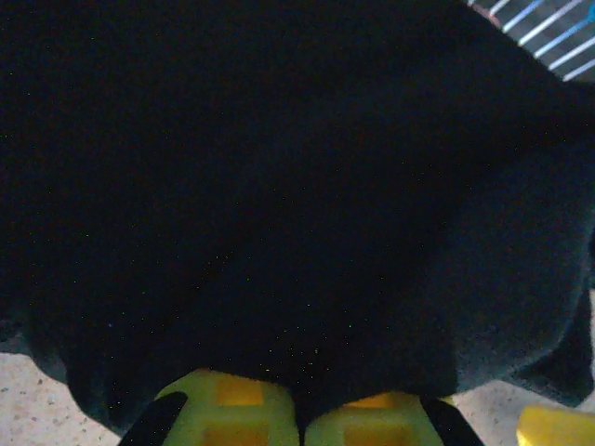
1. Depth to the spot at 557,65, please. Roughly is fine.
29 centimetres.
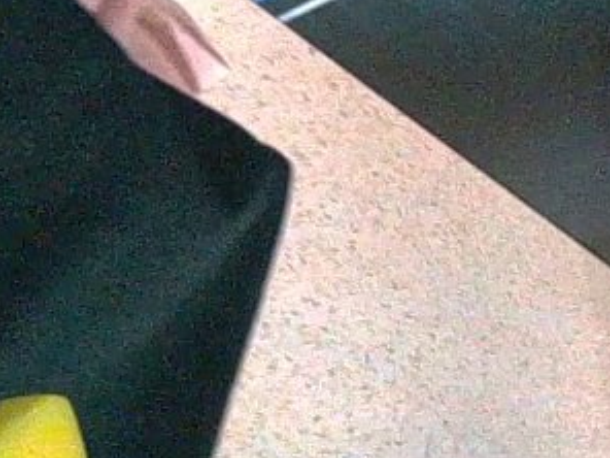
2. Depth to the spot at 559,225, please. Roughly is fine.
59 centimetres.
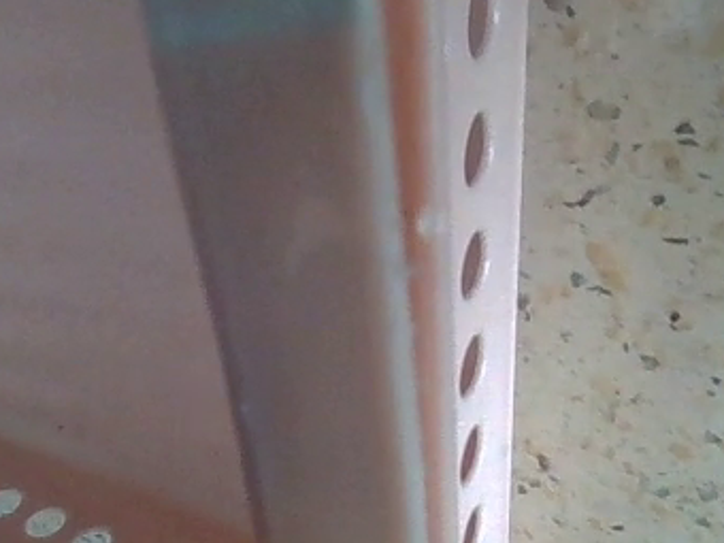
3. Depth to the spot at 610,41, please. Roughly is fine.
10 centimetres.
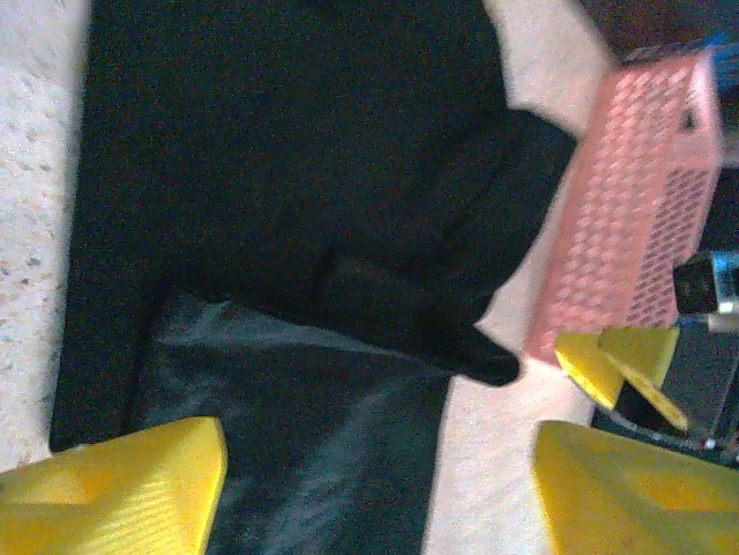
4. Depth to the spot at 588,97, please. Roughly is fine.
45 centimetres.
